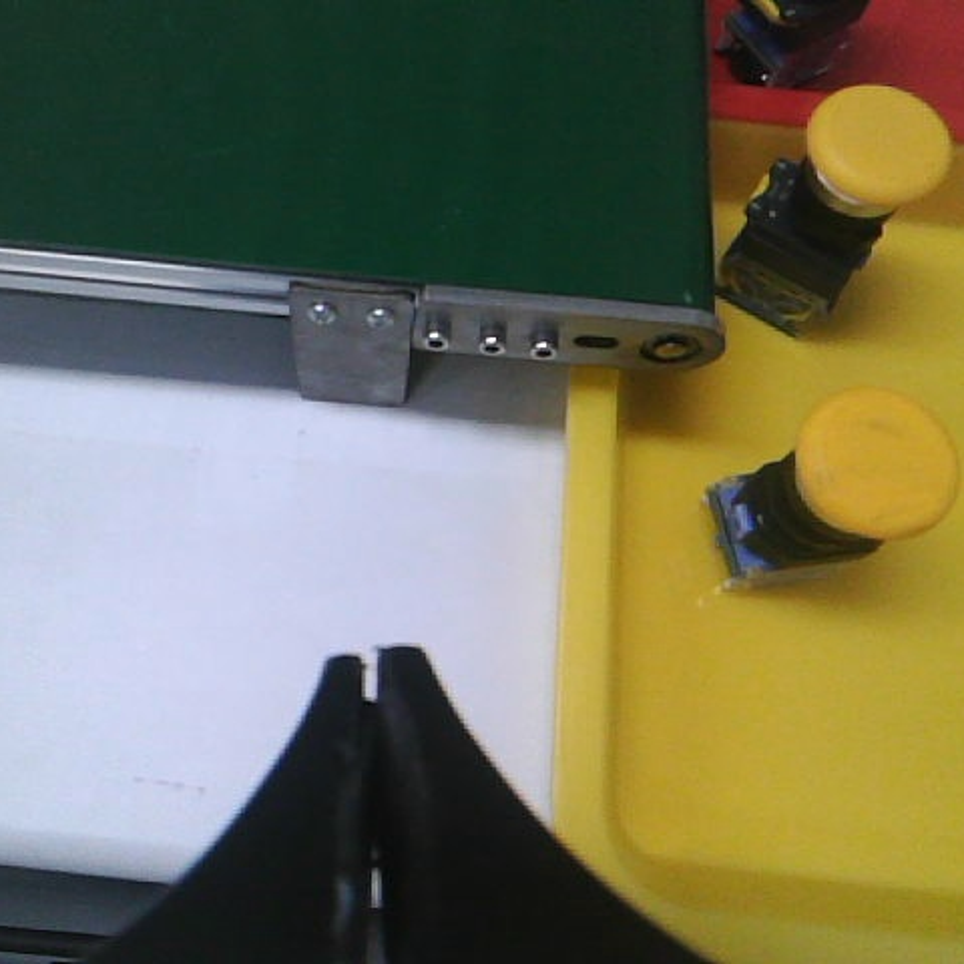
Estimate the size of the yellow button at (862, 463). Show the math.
Physical size ~ 3.6 cm
Edge pixels: (796, 463), (956, 463)
Apparent size = 956 - 796 = 160 px
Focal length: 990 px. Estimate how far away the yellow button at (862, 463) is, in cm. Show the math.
Depth = focal length * physical size / apparent size = 990 * 3.6 / 160 = 22.3 cm
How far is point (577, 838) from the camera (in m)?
0.249
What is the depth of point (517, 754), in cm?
28.0
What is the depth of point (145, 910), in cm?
6.8
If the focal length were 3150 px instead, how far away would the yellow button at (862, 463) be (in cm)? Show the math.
Depth = focal length * physical size / apparent size = 3150 * 3.6 / 160 = 70.9 cm
